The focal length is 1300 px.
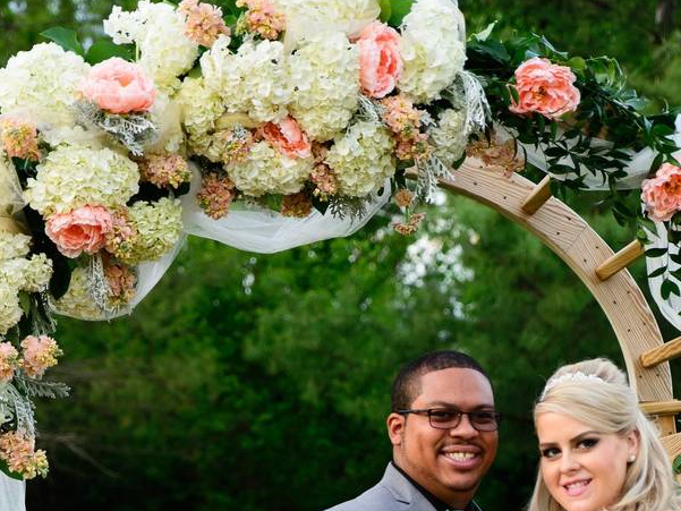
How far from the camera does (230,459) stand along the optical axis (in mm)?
14705

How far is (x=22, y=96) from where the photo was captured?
12.0 feet

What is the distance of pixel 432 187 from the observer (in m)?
4.02

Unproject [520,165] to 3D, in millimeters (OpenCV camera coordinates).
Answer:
(610, -303, 4432)

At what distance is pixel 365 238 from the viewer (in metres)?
16.1

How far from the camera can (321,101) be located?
12.5 ft

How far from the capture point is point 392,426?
12.8 ft

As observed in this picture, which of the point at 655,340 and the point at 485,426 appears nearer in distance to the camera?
the point at 485,426

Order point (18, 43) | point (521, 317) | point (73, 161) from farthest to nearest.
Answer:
1. point (18, 43)
2. point (521, 317)
3. point (73, 161)

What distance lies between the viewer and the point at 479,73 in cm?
423

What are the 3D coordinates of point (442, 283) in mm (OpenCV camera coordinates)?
(854, 238, 10936)

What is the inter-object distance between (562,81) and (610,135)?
16.0 inches

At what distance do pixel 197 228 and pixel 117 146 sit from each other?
43cm

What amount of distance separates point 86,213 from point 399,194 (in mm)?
1033

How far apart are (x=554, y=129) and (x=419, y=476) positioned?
1.30 meters

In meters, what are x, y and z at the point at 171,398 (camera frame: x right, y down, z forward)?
(-1.51, 1.27, 11.59)

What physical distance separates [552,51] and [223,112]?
1158 millimetres

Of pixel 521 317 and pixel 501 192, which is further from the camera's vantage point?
pixel 521 317

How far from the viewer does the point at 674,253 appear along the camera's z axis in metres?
4.63

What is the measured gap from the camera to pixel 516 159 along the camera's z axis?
4.39 metres

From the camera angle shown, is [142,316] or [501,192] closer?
[501,192]

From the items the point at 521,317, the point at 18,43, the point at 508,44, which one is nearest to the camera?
the point at 508,44

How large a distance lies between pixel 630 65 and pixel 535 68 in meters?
7.29
